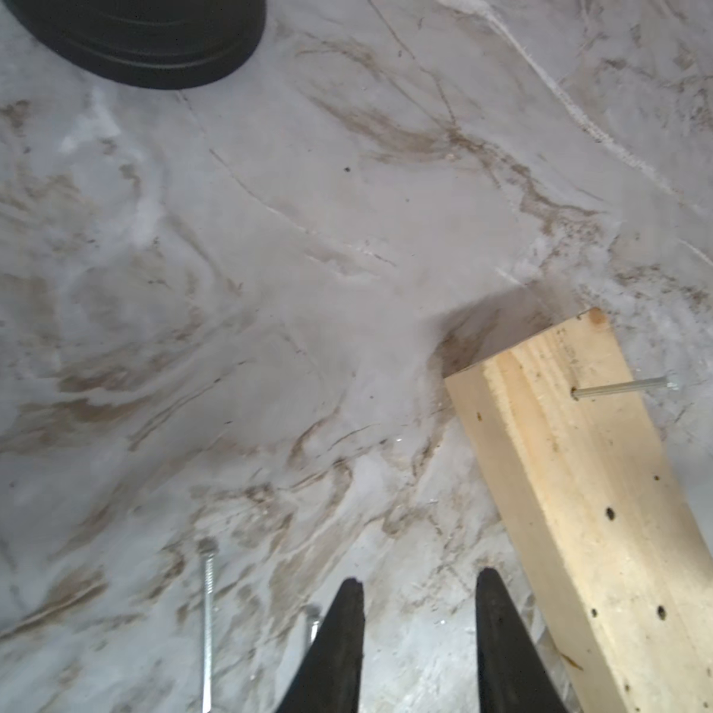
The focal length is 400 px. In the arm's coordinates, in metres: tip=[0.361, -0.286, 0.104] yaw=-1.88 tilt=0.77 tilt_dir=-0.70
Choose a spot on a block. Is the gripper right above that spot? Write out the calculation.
Block: at (601, 511)
Going straight down, the gripper lands at: (335, 541)
Error right in the image: about 0.110 m
Error up in the image: about 0.011 m
Image right, in the arm's axes = (cos(yaw), sin(yaw)) = (cos(-1.88), sin(-1.88)) = (-0.304, -0.953)
Image up, in the arm's axes = (-sin(yaw), cos(yaw)) = (0.953, -0.304)
Move = error right * image right + error up * image up = 0.110 * (-0.304, -0.953) + 0.011 * (0.953, -0.304) = (-0.023, -0.108) m
Goal = tip + move = (0.361, -0.286) + (-0.023, -0.108) = (0.338, -0.394) m
Distance to move = sqrt((-0.023)^2 + (-0.108)^2) = 0.110 m
Lined up (within 0.02 m)? 0.110 >= 0.02, so no
